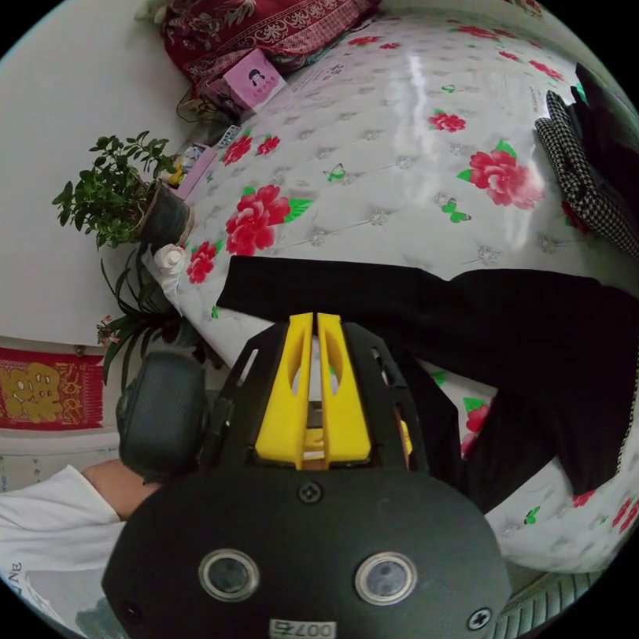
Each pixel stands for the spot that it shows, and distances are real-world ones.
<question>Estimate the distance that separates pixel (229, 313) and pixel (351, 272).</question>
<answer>30.7 cm</answer>
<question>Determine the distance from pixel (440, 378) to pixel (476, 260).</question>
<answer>19.8 cm</answer>
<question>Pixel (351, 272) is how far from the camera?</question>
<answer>39.2 cm</answer>
